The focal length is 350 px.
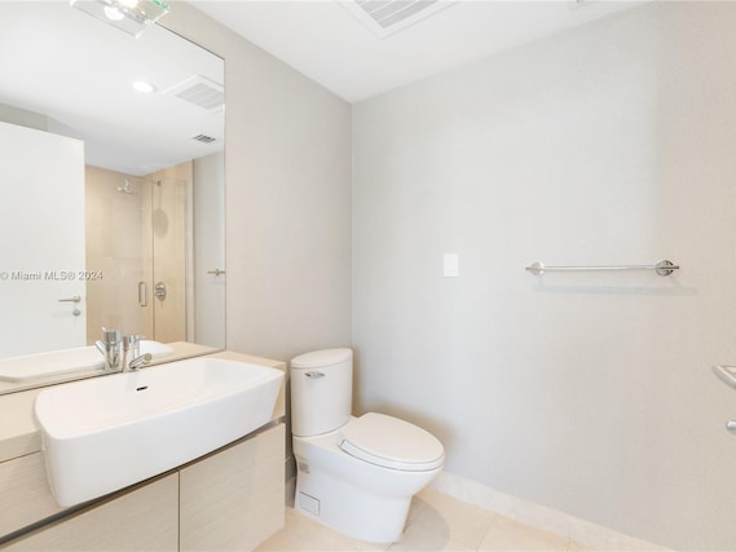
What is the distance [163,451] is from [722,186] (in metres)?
1.97

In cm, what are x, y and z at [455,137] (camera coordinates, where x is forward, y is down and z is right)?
(185, -72, 45)

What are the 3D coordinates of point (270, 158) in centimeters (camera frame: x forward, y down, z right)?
(170, -58, -48)

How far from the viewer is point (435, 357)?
192cm

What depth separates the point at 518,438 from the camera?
5.60 feet

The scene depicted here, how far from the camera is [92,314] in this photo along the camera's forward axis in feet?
3.77

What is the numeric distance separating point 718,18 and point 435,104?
1.07m

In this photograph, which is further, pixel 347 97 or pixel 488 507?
pixel 347 97

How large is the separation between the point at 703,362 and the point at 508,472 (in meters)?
0.92

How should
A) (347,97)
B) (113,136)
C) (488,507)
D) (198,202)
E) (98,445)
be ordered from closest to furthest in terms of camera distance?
(98,445)
(113,136)
(198,202)
(488,507)
(347,97)

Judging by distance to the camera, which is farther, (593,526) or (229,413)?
(593,526)

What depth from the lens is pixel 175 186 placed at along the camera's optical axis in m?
1.40

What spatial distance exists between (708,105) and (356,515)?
2.12 metres

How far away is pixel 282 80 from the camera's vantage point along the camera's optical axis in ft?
5.73

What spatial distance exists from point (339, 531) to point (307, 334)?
919 millimetres

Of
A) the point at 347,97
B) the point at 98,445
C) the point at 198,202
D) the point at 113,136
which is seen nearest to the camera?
the point at 98,445

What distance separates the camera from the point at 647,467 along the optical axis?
1456mm

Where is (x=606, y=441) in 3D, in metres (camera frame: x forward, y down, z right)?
(1.53, 0.69, 0.99)

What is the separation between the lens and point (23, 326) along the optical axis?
3.30 ft

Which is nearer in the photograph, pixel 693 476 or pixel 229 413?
pixel 229 413

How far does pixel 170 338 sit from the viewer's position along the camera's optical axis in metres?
1.37

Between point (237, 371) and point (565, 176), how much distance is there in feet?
5.20

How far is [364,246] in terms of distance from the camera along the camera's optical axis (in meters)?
2.17
